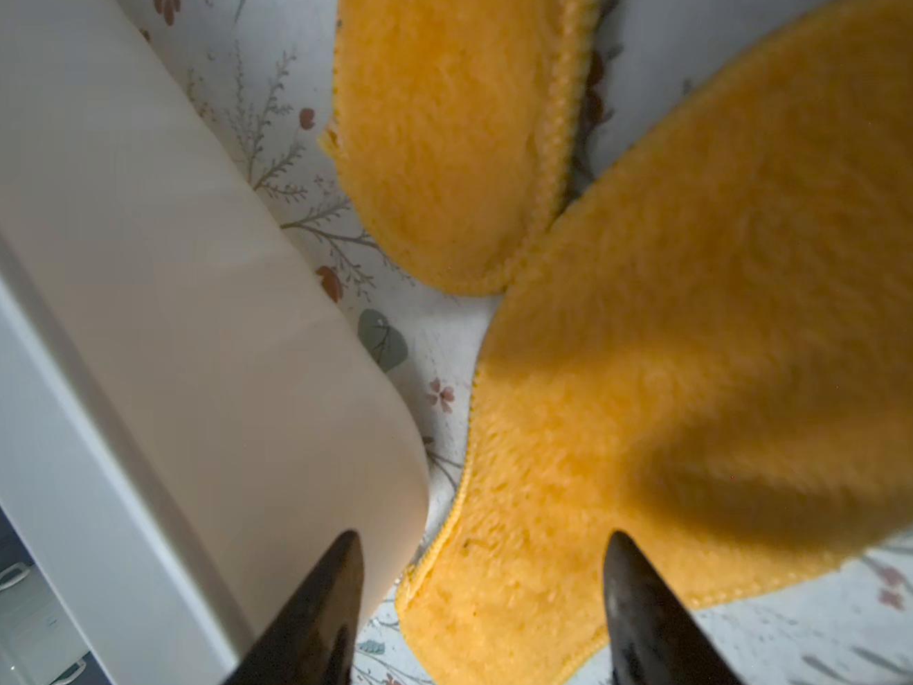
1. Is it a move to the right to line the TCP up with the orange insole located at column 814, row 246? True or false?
true
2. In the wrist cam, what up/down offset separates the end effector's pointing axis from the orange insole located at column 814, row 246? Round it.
6 centimetres up
